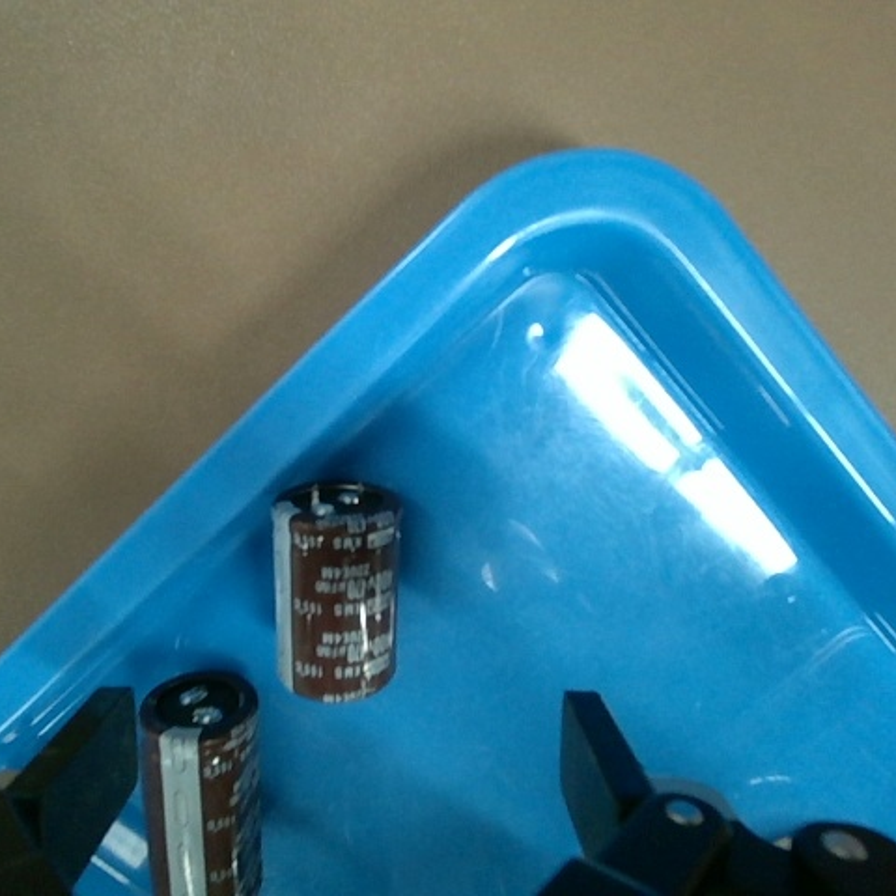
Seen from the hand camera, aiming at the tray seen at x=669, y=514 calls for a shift up.
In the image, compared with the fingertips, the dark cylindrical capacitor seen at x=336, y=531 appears higher.
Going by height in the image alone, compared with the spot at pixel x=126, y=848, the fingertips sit higher.
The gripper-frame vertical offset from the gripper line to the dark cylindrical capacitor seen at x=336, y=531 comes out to 4.7 centimetres up.
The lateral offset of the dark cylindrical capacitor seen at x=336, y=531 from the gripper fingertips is 0.2 centimetres to the left.
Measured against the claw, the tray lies right.
